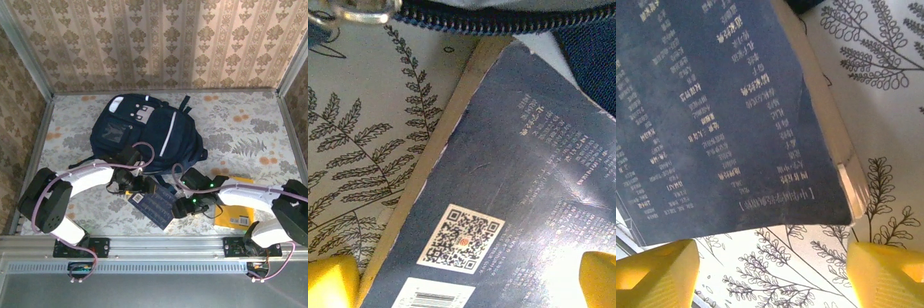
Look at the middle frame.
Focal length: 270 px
in gripper frame, up/down to the dark blue book at 544,208 in metres? 0.013 up
Is the gripper currently to the right of the dark blue book at 544,208, so that it must move left? No
What is the lateral distance, with direction, from the gripper tips to the fern-print cloth at 322,138 in metres? 0.041 to the left
Along the approach axis, how far is the dark blue book at 544,208 ahead of the jaws in metres? Number only. 0.016
